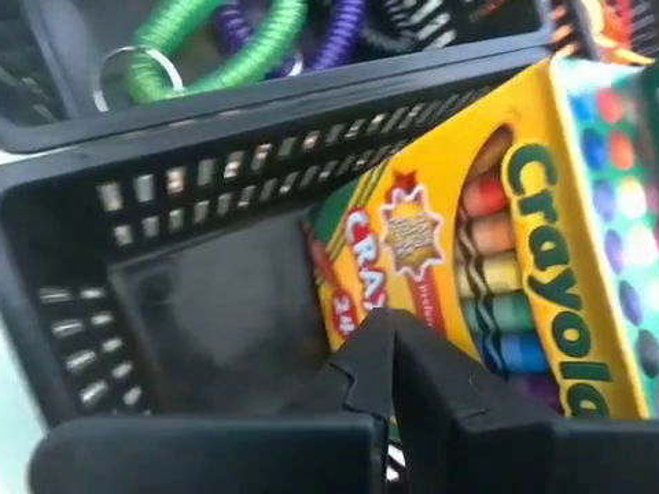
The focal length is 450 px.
The depth of the surface at (317, 37) is 15.7 centimetres.
Between the surface at (553, 67) and the surface at (647, 44), the more distant from the lens is the surface at (647, 44).
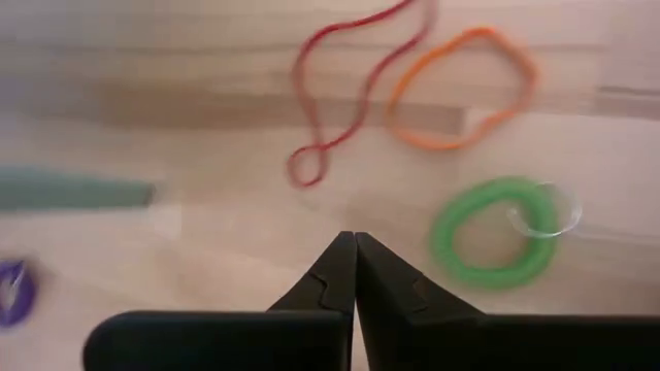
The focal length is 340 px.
The depth of the surface at (273, 97) is 18.4 centimetres.
Between the surface at (170, 156) and the surface at (654, 25), the more distant from the lens is the surface at (170, 156).
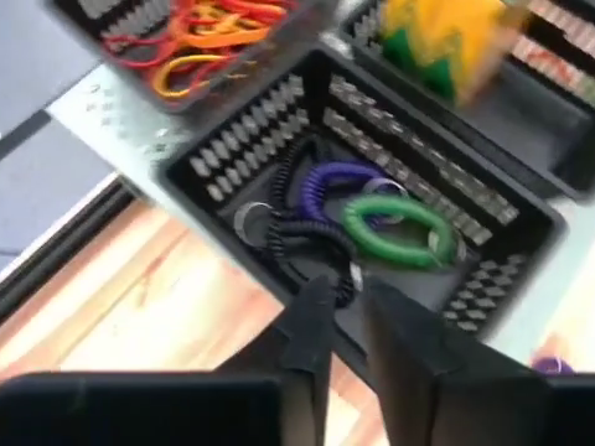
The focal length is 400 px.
The depth of the surface at (562, 231) is 17.3 centimetres.
Between the surface at (573, 120) and the surface at (522, 392), the more distant from the lens is the surface at (573, 120).
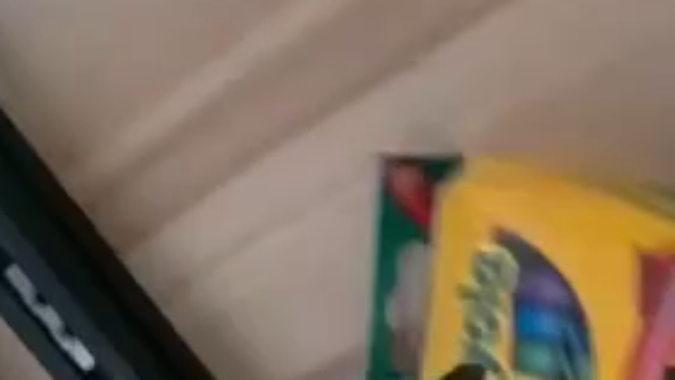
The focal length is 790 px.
The depth of the surface at (286, 250) is 19.0 centimetres.
